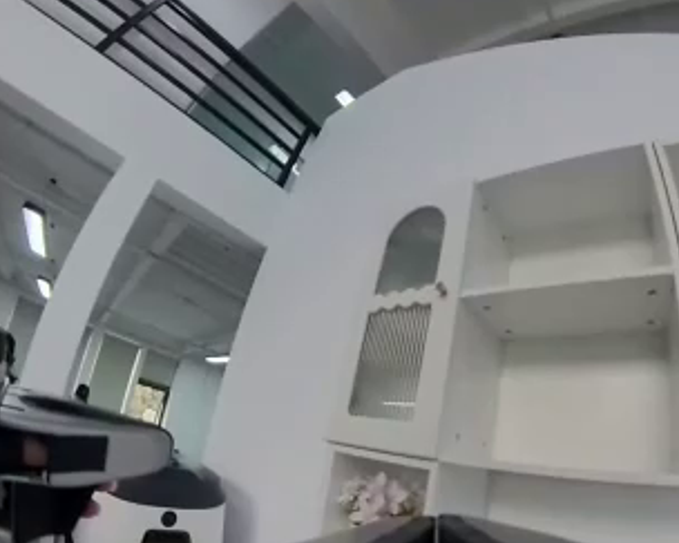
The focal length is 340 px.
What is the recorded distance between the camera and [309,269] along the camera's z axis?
1.704 meters

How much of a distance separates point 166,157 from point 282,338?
1270 mm

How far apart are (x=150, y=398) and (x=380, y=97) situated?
7.084m

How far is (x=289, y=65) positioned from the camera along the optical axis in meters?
3.708

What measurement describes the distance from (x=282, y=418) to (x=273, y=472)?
21.2 cm

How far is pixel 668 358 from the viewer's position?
43.1 cm

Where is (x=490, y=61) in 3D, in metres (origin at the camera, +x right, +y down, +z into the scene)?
(0.720, -1.161, 1.601)

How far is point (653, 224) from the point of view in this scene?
1.817 feet

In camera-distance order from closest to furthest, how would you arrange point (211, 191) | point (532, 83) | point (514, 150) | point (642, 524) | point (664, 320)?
point (642, 524)
point (664, 320)
point (514, 150)
point (532, 83)
point (211, 191)

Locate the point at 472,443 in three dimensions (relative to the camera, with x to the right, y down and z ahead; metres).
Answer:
(0.249, 0.335, 0.564)

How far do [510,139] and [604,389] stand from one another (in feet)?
3.172

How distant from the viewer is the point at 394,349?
675mm

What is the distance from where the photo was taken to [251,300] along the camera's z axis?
2083 mm

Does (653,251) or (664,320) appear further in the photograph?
(653,251)

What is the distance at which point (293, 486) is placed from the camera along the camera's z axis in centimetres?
106.1

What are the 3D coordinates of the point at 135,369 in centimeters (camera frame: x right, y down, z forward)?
(-421.2, 177.3, 653.5)

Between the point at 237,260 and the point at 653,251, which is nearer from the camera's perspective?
the point at 653,251

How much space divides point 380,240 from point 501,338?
0.405 m

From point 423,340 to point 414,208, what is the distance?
1.266ft

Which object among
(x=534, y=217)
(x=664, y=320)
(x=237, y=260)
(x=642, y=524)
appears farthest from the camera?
(x=237, y=260)

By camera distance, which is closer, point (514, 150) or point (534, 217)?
point (534, 217)

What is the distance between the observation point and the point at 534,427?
58.2 centimetres

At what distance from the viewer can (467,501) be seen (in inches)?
20.37
